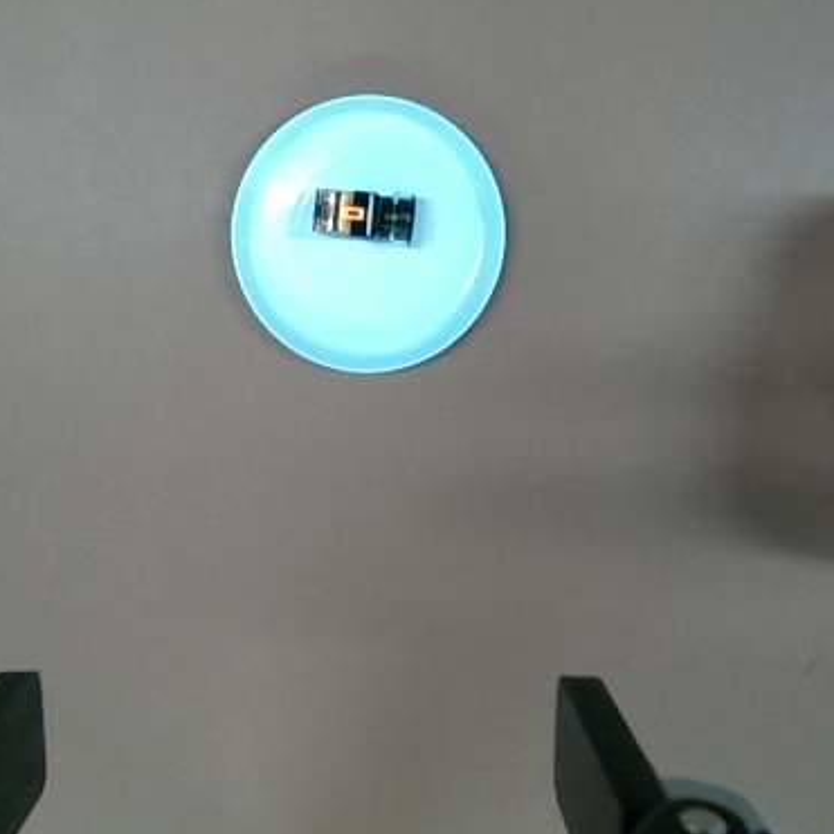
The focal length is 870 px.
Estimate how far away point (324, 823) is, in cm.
68.7
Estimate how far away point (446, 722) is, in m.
0.668
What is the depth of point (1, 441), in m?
0.647
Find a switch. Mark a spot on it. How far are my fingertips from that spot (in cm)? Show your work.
Where the fingertips would meet: at (301, 723), depth ≈ 16.4 cm
Switch: at (369, 216), depth ≈ 57.4 cm
Forward = object depth − fingertip depth = 57.4 − 16.4 = 41.0 cm
Right of the fingertips ≈ 2.0 cm
Down from the fingertips ≈ -17.9 cm
Distance = √(forward² + right² + down²) = √(41.0² + 2.0² + (-17.9)²) = 44.8 cm
